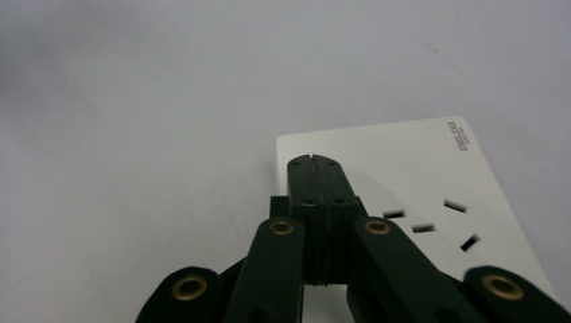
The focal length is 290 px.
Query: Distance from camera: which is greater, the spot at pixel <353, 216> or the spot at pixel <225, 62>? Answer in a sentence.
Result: Out of the spot at pixel <353, 216> and the spot at pixel <225, 62>, the one further from the camera is the spot at pixel <225, 62>.
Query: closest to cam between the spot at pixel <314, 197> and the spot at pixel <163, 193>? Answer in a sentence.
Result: Depth-wise, of the spot at pixel <314, 197> and the spot at pixel <163, 193>, the nearer is the spot at pixel <314, 197>.
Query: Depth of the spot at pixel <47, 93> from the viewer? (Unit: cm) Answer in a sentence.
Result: The z-distance from the camera to the spot at pixel <47, 93> is 18.7 cm.
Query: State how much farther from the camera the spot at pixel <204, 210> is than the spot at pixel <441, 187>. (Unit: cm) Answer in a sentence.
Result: From the viewpoint, the spot at pixel <204, 210> is farther than the spot at pixel <441, 187> by approximately 2.8 cm.
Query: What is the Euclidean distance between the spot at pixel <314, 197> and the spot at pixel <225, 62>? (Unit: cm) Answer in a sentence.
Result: Between the spot at pixel <314, 197> and the spot at pixel <225, 62>, the distance is 14.2 cm.
